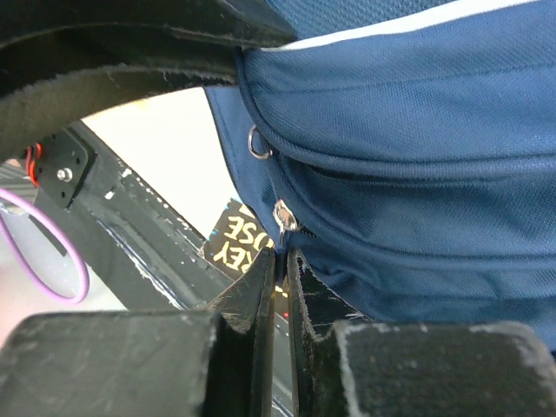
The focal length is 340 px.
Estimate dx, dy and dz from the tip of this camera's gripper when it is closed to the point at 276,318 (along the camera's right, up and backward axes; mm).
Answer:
(-5, -63, -114)

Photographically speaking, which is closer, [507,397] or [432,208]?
[507,397]

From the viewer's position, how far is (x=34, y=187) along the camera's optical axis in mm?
360

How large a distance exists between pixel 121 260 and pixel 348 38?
289 millimetres

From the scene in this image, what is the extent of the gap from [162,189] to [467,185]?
249mm

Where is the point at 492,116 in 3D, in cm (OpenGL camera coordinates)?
(6.2, 2.9, -10.2)

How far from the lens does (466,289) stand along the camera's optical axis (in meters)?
0.13

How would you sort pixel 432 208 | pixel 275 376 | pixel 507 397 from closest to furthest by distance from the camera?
pixel 507 397
pixel 432 208
pixel 275 376

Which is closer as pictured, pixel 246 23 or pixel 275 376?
pixel 246 23

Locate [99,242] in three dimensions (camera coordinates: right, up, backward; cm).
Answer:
(-17.9, -2.8, -32.8)

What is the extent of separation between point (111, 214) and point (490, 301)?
309 mm

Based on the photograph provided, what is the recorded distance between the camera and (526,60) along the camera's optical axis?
0.10 m

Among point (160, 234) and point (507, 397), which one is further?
point (160, 234)

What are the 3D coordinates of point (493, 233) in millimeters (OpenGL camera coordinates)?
(70, -6, -113)

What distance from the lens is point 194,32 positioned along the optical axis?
0.326 ft

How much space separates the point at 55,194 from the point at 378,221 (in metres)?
0.34

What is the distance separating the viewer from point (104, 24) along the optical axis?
0.275 ft

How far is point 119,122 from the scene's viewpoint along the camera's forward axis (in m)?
0.31

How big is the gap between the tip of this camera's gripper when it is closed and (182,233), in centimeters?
16.7

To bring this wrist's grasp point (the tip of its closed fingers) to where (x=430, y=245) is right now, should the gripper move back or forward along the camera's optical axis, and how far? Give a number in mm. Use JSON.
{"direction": "back", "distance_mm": 30}

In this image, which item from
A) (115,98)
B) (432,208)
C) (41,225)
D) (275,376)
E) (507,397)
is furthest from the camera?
(41,225)

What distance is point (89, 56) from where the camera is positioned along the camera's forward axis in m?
0.08

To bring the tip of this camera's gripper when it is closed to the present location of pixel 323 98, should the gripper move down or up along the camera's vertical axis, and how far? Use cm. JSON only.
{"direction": "up", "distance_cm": 5.8}

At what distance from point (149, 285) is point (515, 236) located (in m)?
0.28

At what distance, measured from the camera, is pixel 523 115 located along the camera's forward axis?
99 millimetres

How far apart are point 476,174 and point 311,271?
2.33 inches

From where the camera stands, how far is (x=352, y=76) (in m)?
0.12
